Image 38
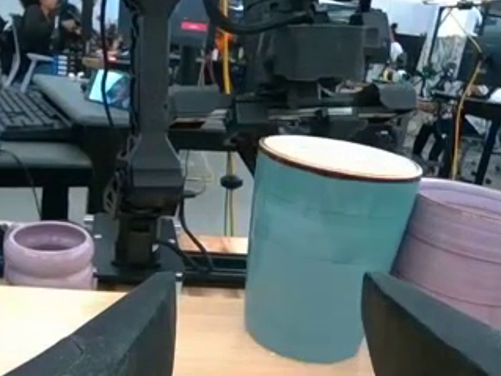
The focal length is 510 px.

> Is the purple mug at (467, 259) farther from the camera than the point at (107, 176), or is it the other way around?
The point at (107, 176)
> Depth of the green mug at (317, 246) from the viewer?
Around 11.0 inches
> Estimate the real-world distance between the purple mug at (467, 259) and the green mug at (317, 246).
Around 3.4 inches
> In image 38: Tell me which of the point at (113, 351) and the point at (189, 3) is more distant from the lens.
The point at (189, 3)
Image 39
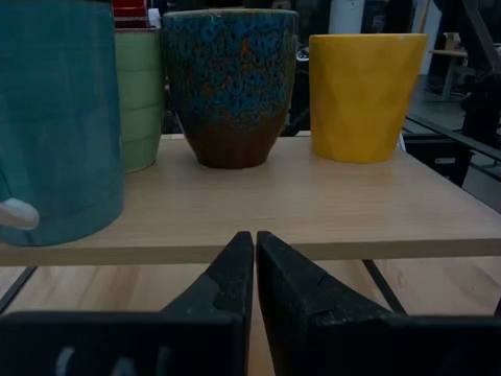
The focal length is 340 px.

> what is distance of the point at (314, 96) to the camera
Around 11.5 inches
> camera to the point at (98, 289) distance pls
Around 13.5 inches
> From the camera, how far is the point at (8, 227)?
Around 6.5 inches
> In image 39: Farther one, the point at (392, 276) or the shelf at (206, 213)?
The point at (392, 276)
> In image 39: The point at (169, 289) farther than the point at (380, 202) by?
Around 4.6 inches
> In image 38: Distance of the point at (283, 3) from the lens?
Around 14.7 inches
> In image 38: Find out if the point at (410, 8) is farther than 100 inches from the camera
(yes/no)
Yes
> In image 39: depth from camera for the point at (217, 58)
Around 8.8 inches
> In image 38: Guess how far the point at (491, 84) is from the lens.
Around 179.2 inches
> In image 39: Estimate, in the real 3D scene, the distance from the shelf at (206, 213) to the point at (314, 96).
Around 5.9 inches
